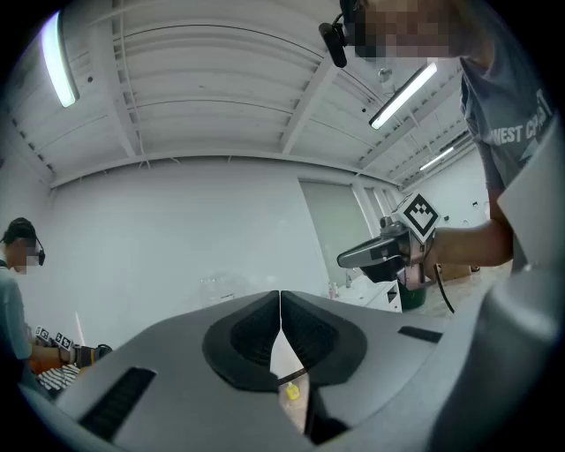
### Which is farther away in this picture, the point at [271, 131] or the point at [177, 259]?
The point at [271, 131]

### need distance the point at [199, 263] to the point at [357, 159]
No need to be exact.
3.0 m

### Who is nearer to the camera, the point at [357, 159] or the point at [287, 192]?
The point at [287, 192]

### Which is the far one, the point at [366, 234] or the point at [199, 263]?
The point at [366, 234]

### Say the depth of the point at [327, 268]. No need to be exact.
1.6 m

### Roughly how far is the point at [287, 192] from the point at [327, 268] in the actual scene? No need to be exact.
1.1 m

